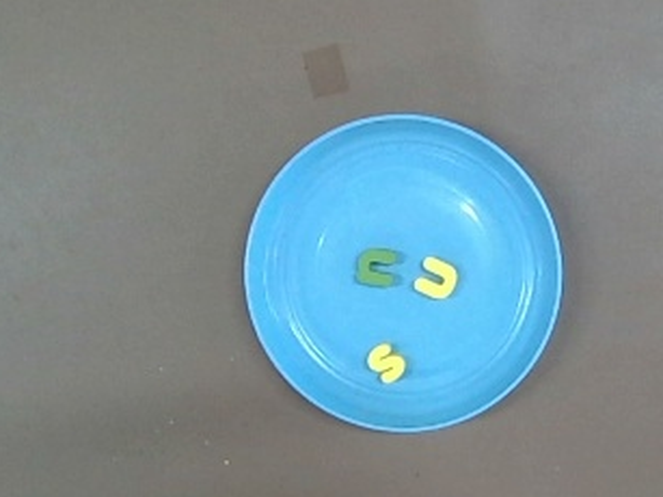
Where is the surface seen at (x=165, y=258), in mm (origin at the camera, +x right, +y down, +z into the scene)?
(-107, 8, 571)

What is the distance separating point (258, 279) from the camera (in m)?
0.540

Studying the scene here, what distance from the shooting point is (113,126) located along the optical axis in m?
0.572

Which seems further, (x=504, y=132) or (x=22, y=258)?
(x=22, y=258)

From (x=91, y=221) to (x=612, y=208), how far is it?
0.339 metres

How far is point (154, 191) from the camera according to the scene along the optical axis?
570mm

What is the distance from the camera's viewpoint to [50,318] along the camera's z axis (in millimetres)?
584

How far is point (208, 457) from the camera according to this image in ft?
1.877

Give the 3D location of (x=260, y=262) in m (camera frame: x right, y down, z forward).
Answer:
(-0.043, 0.010, 0.540)

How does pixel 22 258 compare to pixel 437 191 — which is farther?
pixel 22 258

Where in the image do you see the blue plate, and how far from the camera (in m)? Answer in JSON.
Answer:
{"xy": [309, 197], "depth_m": 0.544}

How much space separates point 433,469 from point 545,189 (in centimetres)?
20.0

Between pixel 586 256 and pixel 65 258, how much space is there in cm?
34.2

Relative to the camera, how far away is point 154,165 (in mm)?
569

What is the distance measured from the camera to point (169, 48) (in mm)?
564

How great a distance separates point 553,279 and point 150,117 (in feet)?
0.913

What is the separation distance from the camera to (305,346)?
546mm
